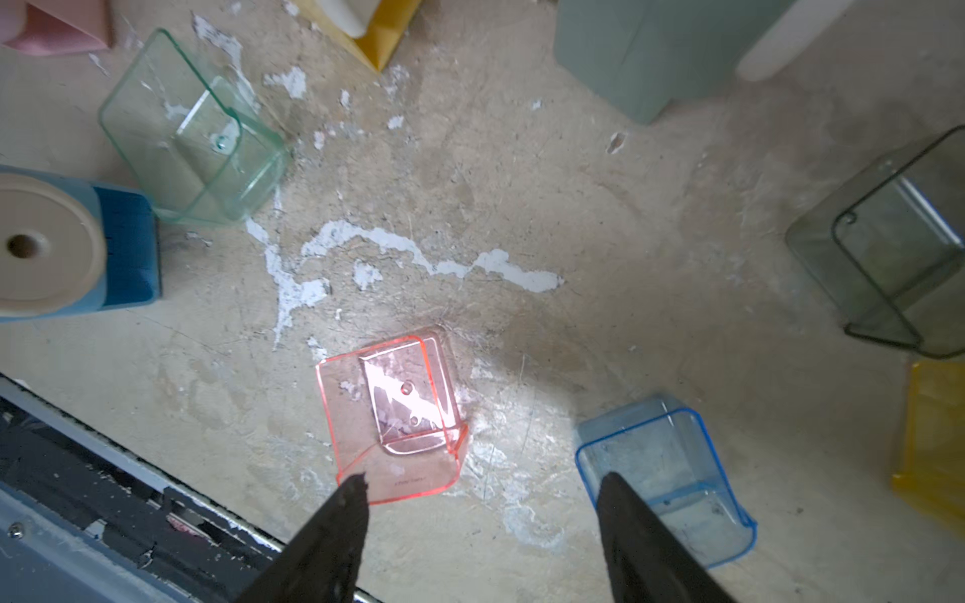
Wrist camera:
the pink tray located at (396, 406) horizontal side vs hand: Left
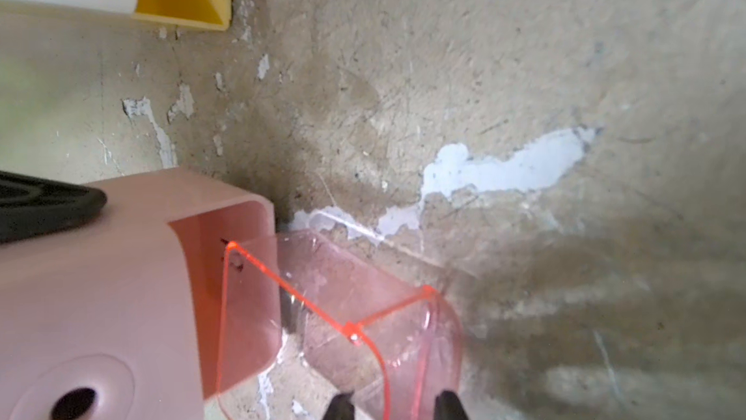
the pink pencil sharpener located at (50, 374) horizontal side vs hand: Left
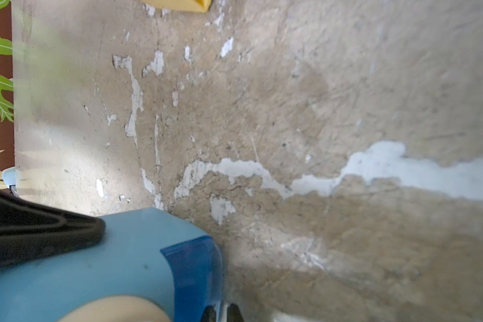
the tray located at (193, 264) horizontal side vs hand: Left
